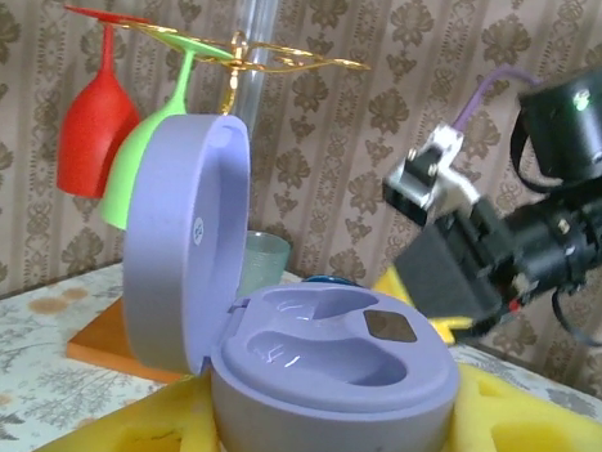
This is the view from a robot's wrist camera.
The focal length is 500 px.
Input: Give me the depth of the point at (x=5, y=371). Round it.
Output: The camera is 0.48 m from the point at (x=5, y=371).
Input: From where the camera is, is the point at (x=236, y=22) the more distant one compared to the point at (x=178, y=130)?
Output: yes
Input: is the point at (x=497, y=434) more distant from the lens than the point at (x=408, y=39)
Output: no
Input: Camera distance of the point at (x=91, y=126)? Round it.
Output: Approximately 0.47 m.
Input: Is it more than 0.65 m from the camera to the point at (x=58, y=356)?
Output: no
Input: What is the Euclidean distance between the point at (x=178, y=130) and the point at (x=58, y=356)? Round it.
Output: It's about 0.53 m.
